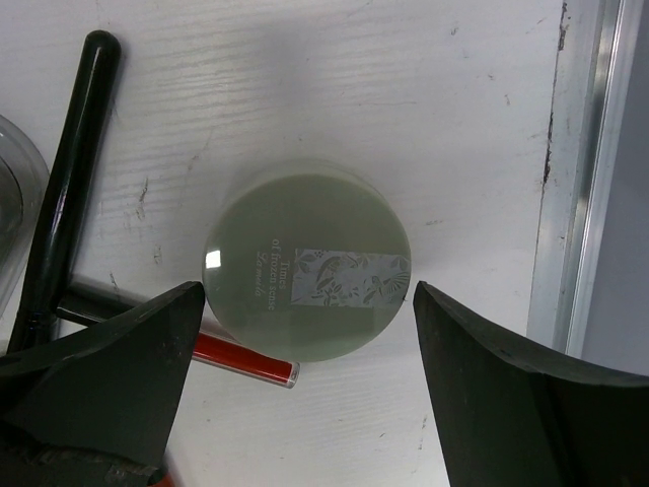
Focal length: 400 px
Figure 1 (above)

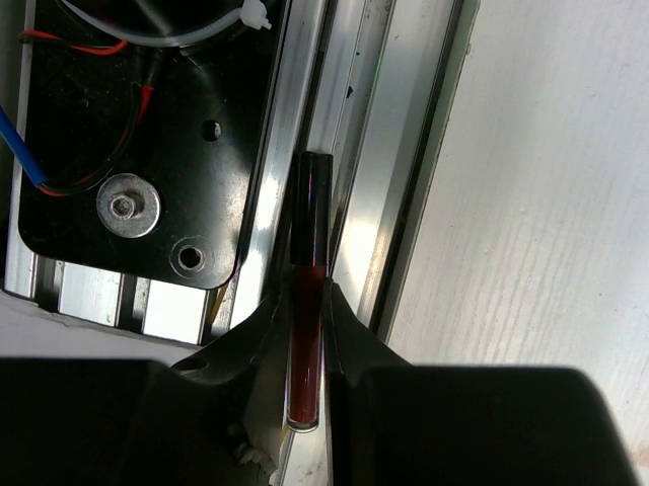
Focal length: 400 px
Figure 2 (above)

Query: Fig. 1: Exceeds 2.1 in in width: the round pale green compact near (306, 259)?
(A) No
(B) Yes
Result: B
